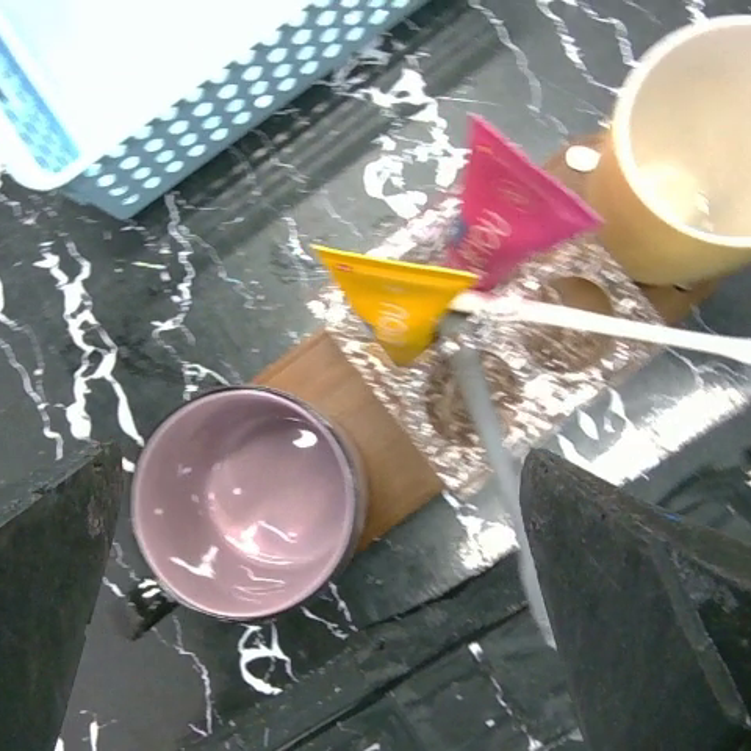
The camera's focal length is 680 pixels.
Prompt: How far does the TCP still need to travel forward to reach the level of the yellow toothpaste, in cm?
Response: about 7.0 centimeters

Prompt: Tell me the gap between the fingertips and the yellow mug. Give it in cm.
Response: about 21.8 centimeters

Prompt: My fingers vs the slim grey toothbrush at (467, 368): how far apart, left to right, in cm?
Response: right 5.4 centimeters

Prompt: Is the gripper pointing at the yellow toothpaste tightly enough, meaning within 4 centimeters?
Response: yes

Prompt: How far forward, along the gripper's axis, is the purple cup from the tips of the jaws, in cm?
Response: about 9.0 centimeters

